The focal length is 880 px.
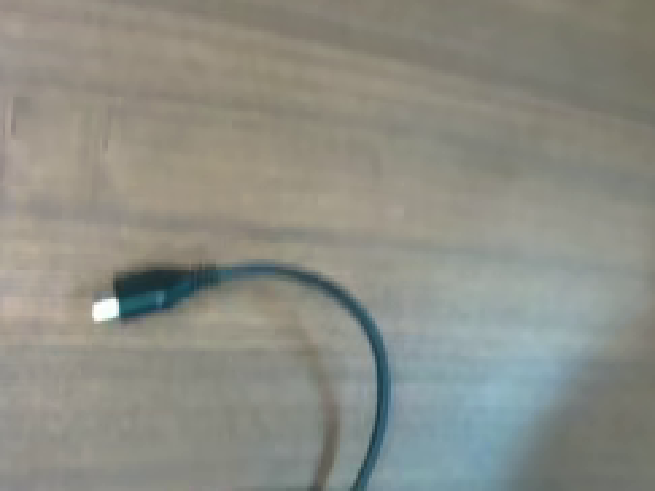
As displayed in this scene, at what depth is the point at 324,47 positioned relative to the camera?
0.447m

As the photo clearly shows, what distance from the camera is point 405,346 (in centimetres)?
44.8

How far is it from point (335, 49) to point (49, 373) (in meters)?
0.202

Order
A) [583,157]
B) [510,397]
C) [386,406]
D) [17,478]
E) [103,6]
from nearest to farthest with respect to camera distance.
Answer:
[17,478] < [103,6] < [386,406] < [510,397] < [583,157]

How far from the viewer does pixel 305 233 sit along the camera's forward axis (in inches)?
17.04

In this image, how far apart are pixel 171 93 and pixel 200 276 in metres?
0.084

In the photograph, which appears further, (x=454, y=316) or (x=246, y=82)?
(x=454, y=316)

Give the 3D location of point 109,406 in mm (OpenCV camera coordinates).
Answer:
(-88, 67, 388)

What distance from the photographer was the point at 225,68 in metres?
0.425

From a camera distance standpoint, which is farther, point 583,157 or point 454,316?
point 583,157

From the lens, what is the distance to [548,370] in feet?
1.585

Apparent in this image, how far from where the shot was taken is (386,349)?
44.4 centimetres

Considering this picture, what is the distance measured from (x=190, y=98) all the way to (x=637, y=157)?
0.920 feet

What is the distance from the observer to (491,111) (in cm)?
48.5

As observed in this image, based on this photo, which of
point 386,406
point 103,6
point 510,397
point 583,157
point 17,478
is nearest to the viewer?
point 17,478

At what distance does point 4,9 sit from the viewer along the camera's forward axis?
389mm

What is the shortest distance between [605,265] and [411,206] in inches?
5.38

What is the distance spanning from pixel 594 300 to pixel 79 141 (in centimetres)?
29.2

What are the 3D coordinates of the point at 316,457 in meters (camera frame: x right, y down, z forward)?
(-0.003, 0.100, 0.423)

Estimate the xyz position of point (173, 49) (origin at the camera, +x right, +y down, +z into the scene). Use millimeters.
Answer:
(-67, -89, 416)

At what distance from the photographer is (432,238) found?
461mm

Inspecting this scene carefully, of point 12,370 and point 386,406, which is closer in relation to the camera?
point 12,370

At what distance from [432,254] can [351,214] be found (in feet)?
0.165
